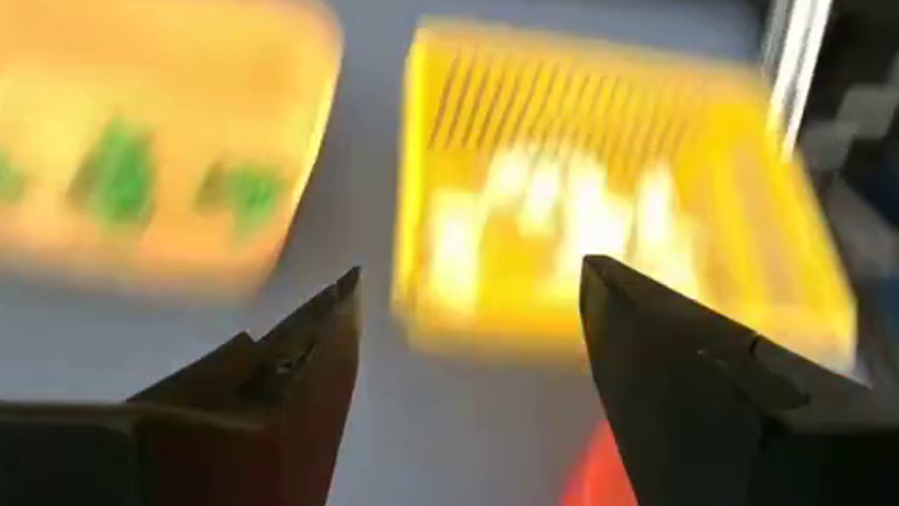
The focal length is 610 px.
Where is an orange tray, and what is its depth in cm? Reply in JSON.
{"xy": [79, 136], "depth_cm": 25.0}
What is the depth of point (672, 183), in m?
0.28
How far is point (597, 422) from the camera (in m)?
0.23
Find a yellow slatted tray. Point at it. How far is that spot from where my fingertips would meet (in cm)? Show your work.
Where the fingertips would meet: pixel (458, 283), depth ≈ 11.0 cm
Yellow slatted tray: pixel (604, 190), depth ≈ 28.1 cm
Forward = object depth − fingertip depth = 28.1 − 11.0 = 17.1 cm
Right of the fingertips ≈ 8.3 cm
Down from the fingertips ≈ -1.3 cm
Straight-line distance = √(forward² + right² + down²) = √(17.1² + 8.3² + (-1.3)²) = 19.1 cm
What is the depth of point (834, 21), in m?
0.38
